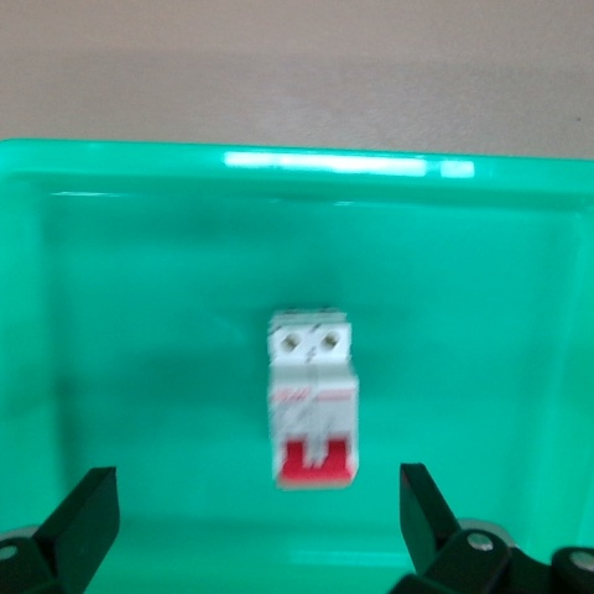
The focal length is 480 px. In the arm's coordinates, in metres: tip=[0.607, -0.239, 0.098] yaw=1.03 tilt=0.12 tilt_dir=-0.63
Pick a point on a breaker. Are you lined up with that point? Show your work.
Breaker: pixel (314, 399)
Going straight down, the gripper lands at: (270, 364)
Offset right in the picture ≈ 0.021 m
Offset up in the picture ≈ 0.009 m (measured in the arm's xy plane; from this camera angle, the point appears below the landing spot)
Picture right, in the arm's axes = (cos(yaw), sin(yaw)) = (cos(1.03), sin(1.03)) = (0.515, 0.857)
Picture up, in the arm's axes = (-sin(yaw), cos(yaw)) = (-0.857, 0.515)
Move = offset right * picture right + offset up * picture up = 0.021 * (0.515, 0.857) + 0.009 * (-0.857, 0.515) = (0.003, 0.023) m
Target = tip + move = (0.607, -0.239) + (0.003, 0.023) = (0.610, -0.216) m
Distance to move = sqrt(0.003^2 + 0.023^2) = 0.023 m
Lined up (within 0.02 m)? 0.023 >= 0.02, so no
